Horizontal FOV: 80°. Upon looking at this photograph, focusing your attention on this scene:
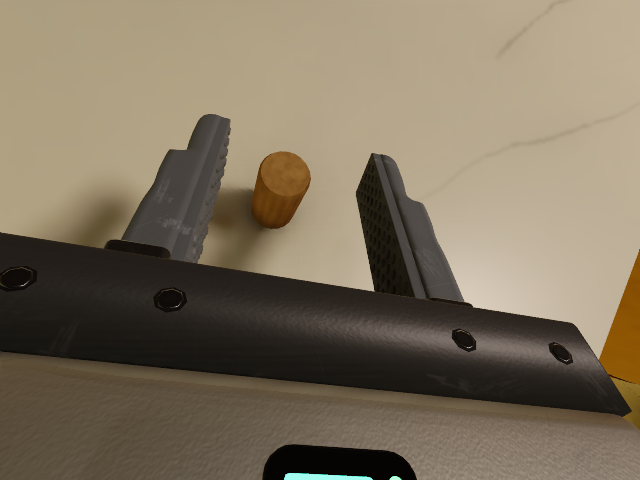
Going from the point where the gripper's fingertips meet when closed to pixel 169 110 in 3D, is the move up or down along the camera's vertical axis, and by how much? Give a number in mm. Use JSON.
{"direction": "up", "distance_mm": 38}

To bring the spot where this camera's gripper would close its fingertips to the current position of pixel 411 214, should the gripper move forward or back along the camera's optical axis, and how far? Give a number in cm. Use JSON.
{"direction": "back", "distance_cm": 2.9}

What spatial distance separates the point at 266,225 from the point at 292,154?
0.044m

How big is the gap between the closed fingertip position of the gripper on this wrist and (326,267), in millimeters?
72

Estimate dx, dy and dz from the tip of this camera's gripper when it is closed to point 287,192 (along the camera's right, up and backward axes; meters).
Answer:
(-0.005, -0.012, -0.012)

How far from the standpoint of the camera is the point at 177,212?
91 millimetres

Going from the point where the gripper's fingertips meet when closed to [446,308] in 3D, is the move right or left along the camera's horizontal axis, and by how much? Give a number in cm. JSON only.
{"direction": "right", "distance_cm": 3.3}

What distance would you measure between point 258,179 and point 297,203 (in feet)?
0.070

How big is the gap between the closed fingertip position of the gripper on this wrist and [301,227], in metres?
0.062

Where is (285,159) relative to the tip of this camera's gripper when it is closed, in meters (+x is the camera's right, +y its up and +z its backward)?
(-0.006, 0.003, -0.016)

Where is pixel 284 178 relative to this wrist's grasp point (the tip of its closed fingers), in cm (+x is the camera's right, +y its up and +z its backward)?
(-0.6, -0.6, -1.4)

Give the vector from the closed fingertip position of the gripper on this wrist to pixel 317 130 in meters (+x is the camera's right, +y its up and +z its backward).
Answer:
(0.007, 0.033, -0.076)

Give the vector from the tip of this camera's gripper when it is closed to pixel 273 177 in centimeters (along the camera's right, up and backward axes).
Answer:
(-1.1, -0.5, -1.3)

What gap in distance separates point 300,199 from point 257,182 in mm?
20

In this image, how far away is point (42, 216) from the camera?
0.176 meters

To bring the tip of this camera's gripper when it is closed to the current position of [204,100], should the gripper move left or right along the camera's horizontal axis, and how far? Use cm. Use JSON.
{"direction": "left", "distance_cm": 5.5}

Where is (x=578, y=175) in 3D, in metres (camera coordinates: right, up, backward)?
(0.181, 0.045, -0.268)

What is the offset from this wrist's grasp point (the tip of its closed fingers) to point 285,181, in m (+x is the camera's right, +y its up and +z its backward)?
(-0.006, -0.007, -0.013)

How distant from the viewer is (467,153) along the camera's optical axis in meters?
0.249

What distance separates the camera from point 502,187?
24.8 centimetres
